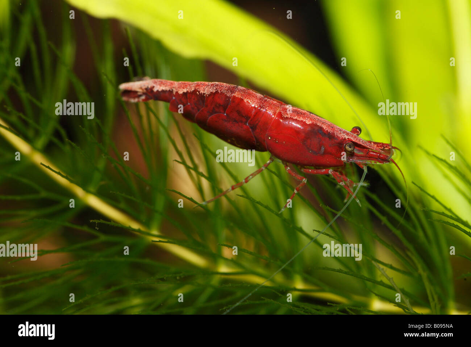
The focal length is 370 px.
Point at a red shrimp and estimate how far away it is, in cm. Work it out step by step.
Pixel: (265, 128)
Edge pixels: (124, 83), (399, 168)
Size in pixels = √((399 - 124)² + (168 - 83)²) = 288 px
Physical size ≈ 2.4 cm
Distance = focal length × physical size / size in pixels = 370 × 2.4 / 288 = 3.1 cm
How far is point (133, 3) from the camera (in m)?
0.032
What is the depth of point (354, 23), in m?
0.037
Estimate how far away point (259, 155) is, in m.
0.032
